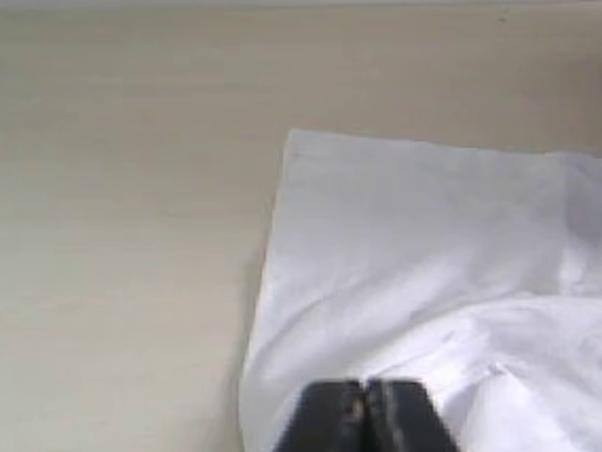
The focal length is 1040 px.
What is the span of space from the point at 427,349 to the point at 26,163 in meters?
0.22

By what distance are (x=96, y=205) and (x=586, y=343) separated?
0.22 meters

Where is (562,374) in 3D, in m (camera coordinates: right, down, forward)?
(0.093, 0.053, 0.368)

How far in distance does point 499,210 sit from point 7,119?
0.812 feet

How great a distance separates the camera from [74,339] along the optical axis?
1.298ft

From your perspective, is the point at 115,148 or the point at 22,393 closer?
the point at 22,393

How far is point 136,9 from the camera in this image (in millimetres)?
615

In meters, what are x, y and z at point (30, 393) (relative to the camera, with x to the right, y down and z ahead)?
(-0.094, 0.058, 0.373)

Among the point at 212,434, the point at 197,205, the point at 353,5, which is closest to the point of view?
the point at 212,434

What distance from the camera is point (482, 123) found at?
51.2 cm

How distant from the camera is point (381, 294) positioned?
1.333ft

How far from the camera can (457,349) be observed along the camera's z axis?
1.223ft

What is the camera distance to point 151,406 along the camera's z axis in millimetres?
367

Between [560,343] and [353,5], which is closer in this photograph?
[560,343]

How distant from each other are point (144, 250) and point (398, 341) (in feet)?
0.40

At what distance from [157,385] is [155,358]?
0.045 feet

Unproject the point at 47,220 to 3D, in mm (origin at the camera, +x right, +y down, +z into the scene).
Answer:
(-109, -3, 456)

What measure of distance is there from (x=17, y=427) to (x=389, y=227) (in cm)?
17.0

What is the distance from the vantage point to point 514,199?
45.8 centimetres

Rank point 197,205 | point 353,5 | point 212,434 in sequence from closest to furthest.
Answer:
point 212,434 < point 197,205 < point 353,5

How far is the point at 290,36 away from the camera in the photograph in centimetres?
59.1

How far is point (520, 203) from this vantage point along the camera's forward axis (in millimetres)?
455

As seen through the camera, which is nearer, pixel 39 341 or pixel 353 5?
pixel 39 341
